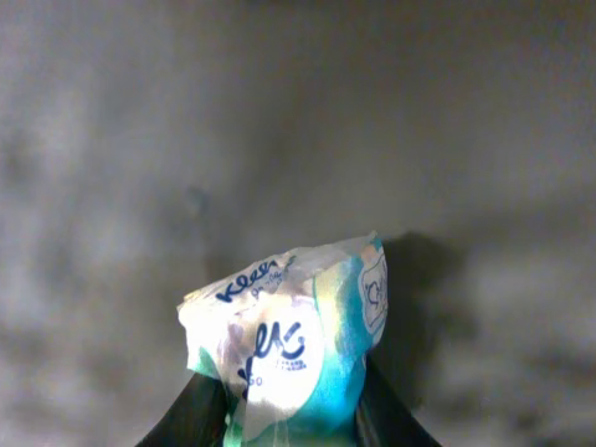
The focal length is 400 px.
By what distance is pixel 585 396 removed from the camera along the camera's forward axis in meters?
0.10

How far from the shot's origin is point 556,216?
9.2 cm

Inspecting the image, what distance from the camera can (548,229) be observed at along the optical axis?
0.306 feet

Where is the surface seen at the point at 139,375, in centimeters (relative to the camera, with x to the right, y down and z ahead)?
(-4.3, 4.2, 10.9)

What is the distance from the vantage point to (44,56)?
93 millimetres

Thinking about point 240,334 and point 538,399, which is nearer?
point 240,334

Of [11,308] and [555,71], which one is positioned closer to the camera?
[555,71]

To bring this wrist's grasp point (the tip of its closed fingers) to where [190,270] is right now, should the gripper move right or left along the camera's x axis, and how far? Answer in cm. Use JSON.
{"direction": "left", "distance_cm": 2.5}

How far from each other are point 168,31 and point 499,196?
0.08 metres

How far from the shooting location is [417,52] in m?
0.09

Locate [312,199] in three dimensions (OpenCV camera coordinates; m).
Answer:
(0.003, -0.006, 0.096)

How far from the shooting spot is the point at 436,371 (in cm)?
10.3

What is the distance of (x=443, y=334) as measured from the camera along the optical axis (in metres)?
0.10

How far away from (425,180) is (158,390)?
89 mm

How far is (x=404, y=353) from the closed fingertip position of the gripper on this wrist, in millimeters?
30

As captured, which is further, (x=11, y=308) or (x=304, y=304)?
(x=11, y=308)

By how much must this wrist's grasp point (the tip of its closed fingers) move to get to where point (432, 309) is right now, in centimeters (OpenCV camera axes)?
(3.5, -1.3, 0.4)

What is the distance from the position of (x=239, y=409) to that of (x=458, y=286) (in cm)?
5.8

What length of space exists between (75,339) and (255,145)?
0.07m

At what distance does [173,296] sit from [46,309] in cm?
3.6

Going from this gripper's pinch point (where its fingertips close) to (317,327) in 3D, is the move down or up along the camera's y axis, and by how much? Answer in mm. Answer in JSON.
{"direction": "up", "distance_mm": 17}

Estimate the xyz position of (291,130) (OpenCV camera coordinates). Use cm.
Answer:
(-0.2, -2.1, 9.2)

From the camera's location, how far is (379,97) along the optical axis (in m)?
0.09

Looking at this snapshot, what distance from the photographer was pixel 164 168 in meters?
0.10

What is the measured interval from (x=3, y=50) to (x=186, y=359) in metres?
0.09
